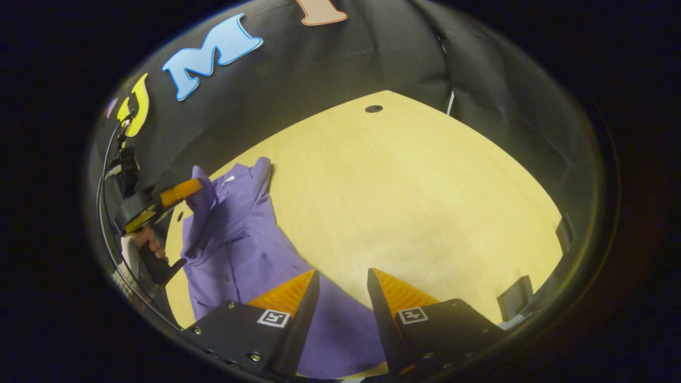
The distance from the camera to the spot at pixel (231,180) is 44 cm.
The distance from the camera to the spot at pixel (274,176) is 39 cm.
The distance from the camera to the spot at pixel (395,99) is 47 cm.
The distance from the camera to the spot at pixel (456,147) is 28 cm.
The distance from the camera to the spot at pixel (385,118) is 40 cm.
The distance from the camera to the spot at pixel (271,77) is 37 cm.
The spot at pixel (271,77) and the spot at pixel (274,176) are 37 cm apart.
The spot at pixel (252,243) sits 27 cm from the camera.
